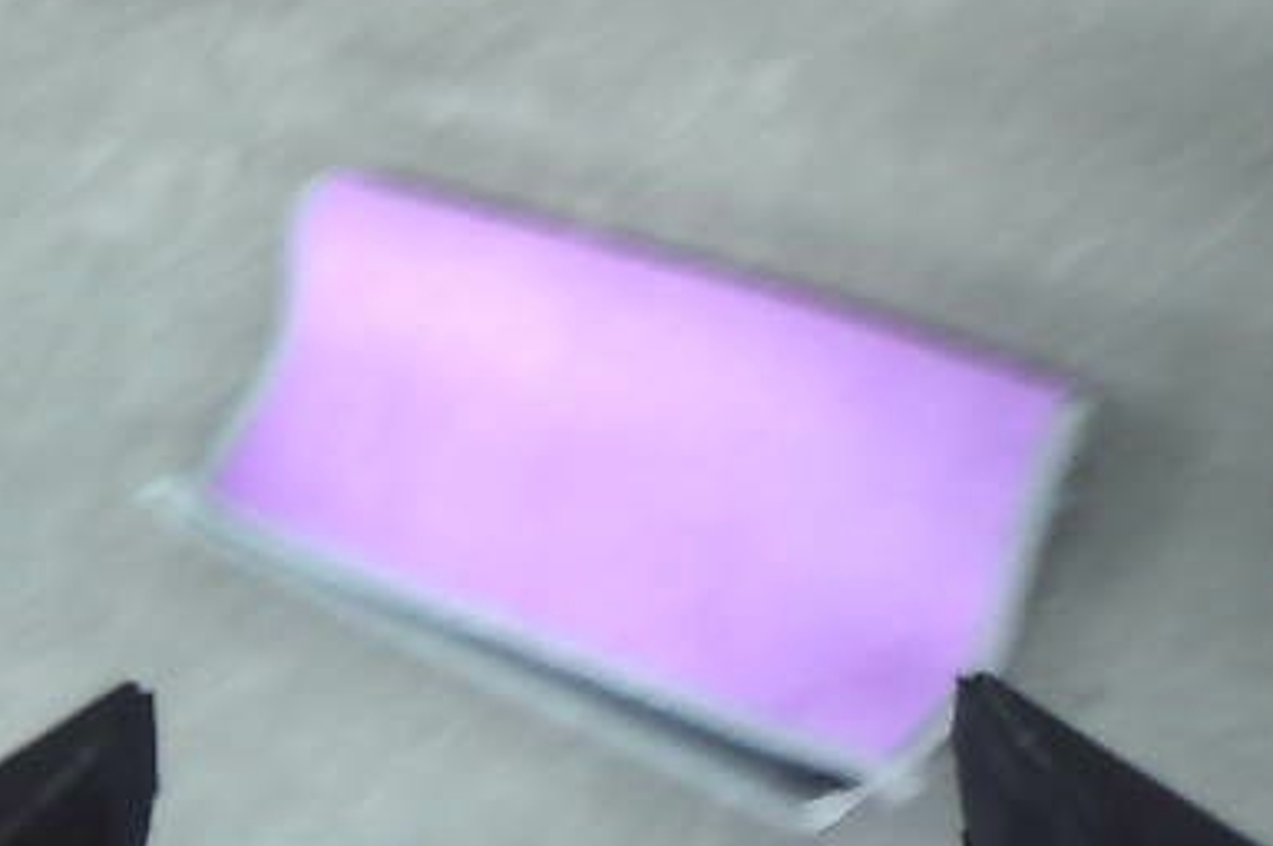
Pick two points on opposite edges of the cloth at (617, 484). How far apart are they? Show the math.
True size ~ 12.9 cm
Opposite edges: (516, 700), (719, 269)
Size in the image = sqrt((719 - 516)**2 + (700 - 269)**2) = 476 px
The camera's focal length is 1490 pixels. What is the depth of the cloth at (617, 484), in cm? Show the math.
Depth = focal length * true size / size in the image = 1490 * 12.9 / 476 = 40.4 cm
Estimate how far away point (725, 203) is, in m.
0.434
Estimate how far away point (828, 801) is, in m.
0.368
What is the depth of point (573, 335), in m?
0.415
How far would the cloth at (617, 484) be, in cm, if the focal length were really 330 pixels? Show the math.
Depth = focal length * true size / size in the image = 330 * 12.9 / 476 = 8.9 cm
